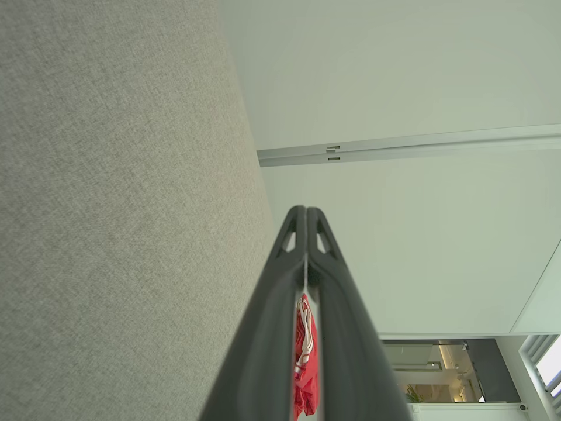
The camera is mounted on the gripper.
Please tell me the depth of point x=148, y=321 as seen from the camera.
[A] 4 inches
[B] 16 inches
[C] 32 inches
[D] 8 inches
D

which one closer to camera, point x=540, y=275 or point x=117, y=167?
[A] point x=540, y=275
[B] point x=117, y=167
B

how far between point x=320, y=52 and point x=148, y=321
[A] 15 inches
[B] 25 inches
B

